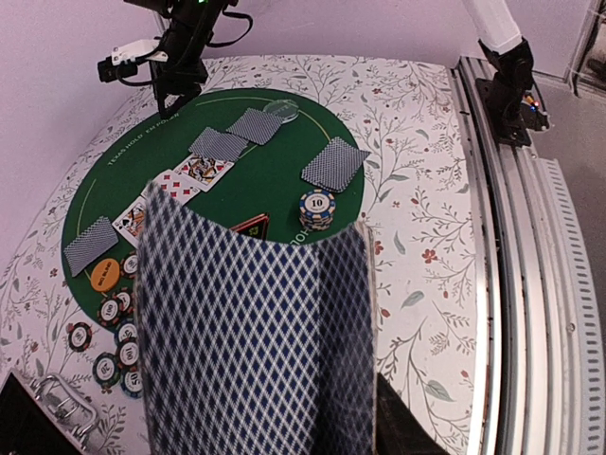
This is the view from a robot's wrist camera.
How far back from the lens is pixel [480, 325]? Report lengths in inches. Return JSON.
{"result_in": 11.7}
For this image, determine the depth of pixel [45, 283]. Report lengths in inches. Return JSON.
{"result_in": 14.7}
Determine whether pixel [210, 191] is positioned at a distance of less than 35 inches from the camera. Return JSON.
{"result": true}
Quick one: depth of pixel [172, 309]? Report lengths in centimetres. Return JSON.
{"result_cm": 5.6}
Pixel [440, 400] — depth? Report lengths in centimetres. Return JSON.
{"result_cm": 25.3}
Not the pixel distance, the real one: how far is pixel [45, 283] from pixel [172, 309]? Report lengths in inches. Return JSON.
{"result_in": 19.0}
